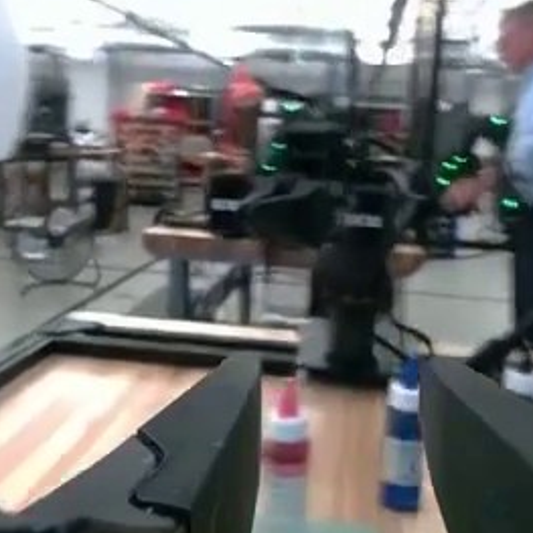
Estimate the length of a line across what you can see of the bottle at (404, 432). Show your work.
Physical span ≈ 12.0 cm
Edge pixels: (399, 511), (410, 358)
Apparent span = √((410 − 399)² + (511 − 358)²) = 153 px
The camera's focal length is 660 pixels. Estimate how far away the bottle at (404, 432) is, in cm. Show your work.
Distance = focal length × physical span ÷ apparent span = 660 × 12.0 ÷ 153 = 51.8 cm
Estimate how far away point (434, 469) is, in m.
0.098
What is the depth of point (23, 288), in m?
4.528
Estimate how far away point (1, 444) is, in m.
0.578
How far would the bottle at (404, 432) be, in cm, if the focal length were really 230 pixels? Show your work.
Distance = focal length × physical span ÷ apparent span = 230 × 12.0 ÷ 153 = 18.0 cm
